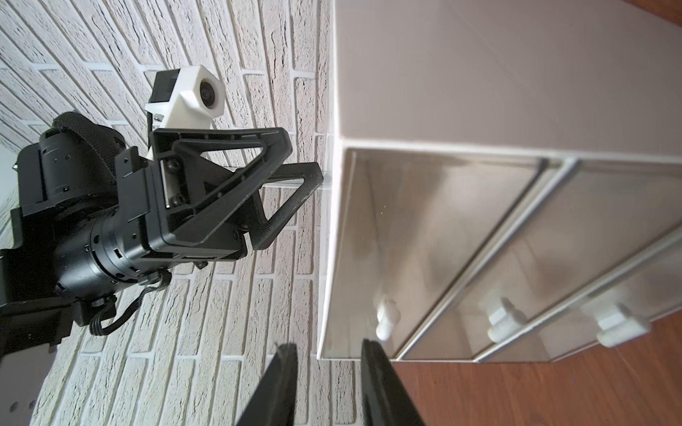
Seen from the camera, the spot at (191,331) lies at a depth of 0.580m.
From the lens, the spot at (536,306) is about 0.111m away.
The spot at (132,350) is at a depth of 0.558m.
The distance from the camera to the spot at (606,380) is 0.146m.
When the spot at (267,149) and the spot at (35,75) are compared by distance to the camera, the closer is the spot at (267,149).
The depth of the spot at (166,176) is 0.165m.
The distance separating the spot at (267,149) and the spot at (132,350) is roughly 0.609m.
